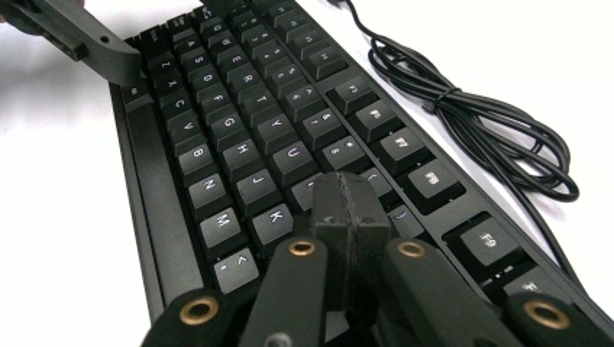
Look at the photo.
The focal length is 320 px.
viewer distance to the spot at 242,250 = 12 cm
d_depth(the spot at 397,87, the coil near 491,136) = 3 cm
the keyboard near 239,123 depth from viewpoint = 15 cm
